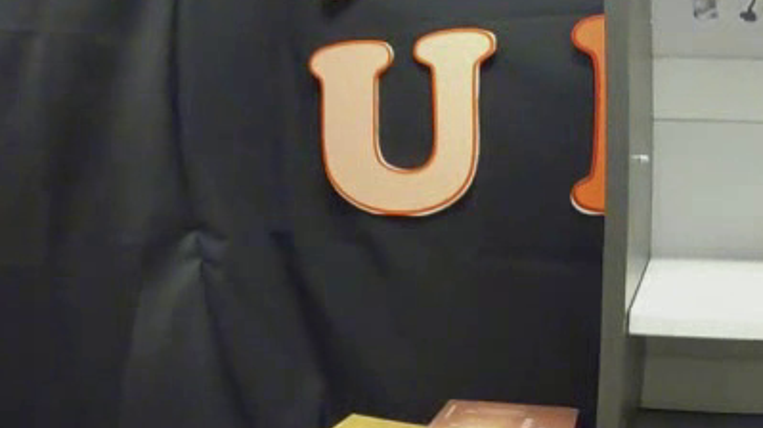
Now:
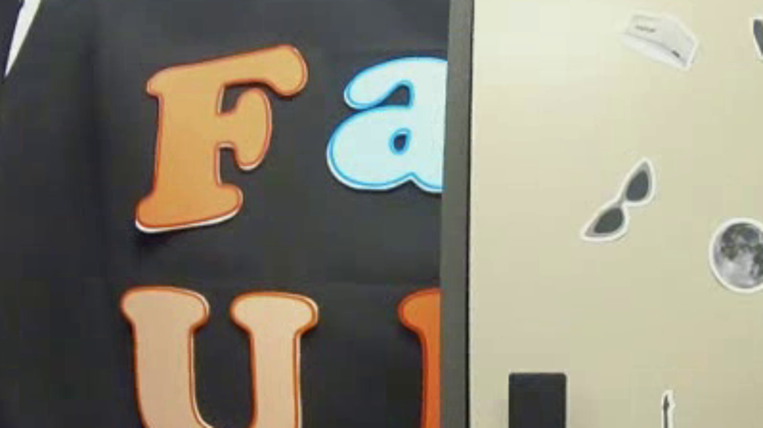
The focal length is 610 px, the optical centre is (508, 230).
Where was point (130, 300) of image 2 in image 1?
[318, 59]
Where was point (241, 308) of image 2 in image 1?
[424, 47]
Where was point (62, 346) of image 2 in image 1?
[250, 117]
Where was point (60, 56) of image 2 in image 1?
out of view
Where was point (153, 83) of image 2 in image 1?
out of view
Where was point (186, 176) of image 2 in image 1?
out of view
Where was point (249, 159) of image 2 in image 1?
out of view
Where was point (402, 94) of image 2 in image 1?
out of view
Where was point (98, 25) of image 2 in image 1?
out of view
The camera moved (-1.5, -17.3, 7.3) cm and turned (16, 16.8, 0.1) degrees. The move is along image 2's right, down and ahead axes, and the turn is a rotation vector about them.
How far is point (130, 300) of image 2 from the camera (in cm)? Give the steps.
Match in image 1: (318, 59)
Lens distortion: too large to triangulate
Depth ~ 77.3 cm
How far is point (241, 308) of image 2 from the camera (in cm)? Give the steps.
Match in image 1: (424, 47)
Lens distortion: too large to triangulate
Depth ~ 76.7 cm
